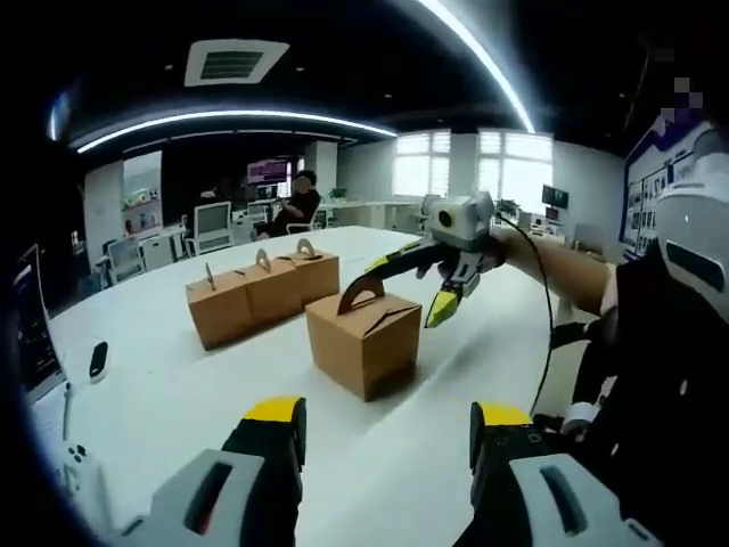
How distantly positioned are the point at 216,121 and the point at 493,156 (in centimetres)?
523.9

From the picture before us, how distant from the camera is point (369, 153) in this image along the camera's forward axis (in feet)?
17.260

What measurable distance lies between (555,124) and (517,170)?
1261 millimetres

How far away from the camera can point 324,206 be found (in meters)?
3.582

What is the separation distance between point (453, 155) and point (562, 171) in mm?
2215

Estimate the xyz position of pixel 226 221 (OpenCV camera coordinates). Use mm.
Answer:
(-1682, -759, 2113)

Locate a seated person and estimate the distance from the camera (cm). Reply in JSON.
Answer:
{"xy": [300, 204], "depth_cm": 238.0}

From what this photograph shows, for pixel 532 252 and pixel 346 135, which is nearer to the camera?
pixel 532 252

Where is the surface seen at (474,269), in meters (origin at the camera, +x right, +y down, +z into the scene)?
(0.115, -0.028, 0.286)

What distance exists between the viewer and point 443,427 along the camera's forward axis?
8.15 inches

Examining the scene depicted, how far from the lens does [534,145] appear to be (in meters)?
3.191

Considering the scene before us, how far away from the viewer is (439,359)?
0.309 meters

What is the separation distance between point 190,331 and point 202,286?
0.340 feet

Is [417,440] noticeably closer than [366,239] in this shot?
Yes

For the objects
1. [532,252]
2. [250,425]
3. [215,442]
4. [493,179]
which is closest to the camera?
[250,425]

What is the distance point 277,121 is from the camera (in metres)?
3.531

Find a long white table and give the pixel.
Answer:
[171, 399]

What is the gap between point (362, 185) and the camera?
18.436 ft

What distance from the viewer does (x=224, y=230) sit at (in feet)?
7.002
